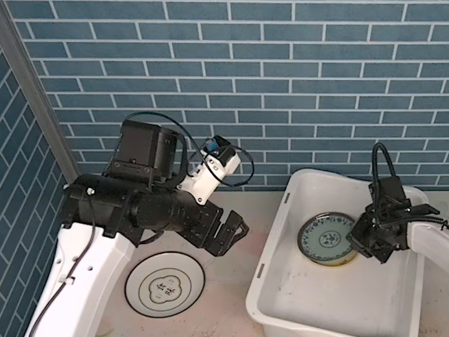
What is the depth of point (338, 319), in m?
0.999
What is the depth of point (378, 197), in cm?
86.5
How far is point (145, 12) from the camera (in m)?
0.899
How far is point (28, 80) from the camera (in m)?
0.985
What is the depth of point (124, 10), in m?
0.897
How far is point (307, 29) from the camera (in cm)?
92.4
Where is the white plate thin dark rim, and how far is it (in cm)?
(166, 283), 104.8 cm
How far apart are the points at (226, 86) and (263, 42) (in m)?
0.135
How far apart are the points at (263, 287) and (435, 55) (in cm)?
60.8
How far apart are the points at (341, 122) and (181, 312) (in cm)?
57.5
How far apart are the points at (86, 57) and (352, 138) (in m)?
0.623
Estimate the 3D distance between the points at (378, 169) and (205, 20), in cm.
45.2
